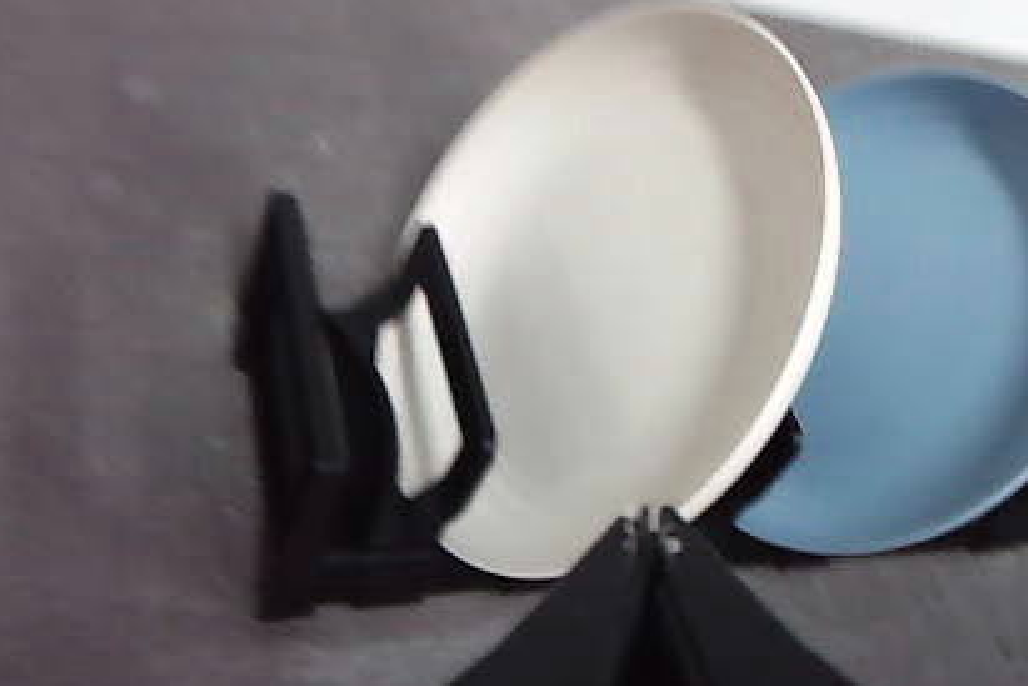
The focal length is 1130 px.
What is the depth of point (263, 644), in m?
0.359
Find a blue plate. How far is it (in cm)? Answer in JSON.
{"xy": [966, 346], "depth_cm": 43.1}
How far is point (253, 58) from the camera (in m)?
0.574
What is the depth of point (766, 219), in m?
0.366
